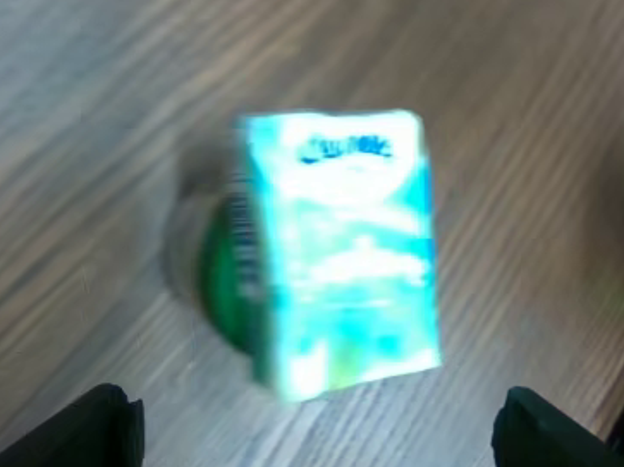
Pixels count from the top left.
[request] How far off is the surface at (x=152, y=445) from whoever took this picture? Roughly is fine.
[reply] About 24 cm from the camera.
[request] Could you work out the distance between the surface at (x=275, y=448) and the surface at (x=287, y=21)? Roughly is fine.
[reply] Roughly 20 cm in a straight line.
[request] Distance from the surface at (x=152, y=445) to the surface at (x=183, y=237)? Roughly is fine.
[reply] 9 cm or so.
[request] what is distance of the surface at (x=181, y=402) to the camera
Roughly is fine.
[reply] Around 24 cm.
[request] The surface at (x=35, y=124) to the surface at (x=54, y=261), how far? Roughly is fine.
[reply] 5 cm
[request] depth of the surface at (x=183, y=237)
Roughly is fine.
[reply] 24 cm, roughly.
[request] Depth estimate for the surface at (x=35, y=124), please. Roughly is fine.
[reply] 21 cm.
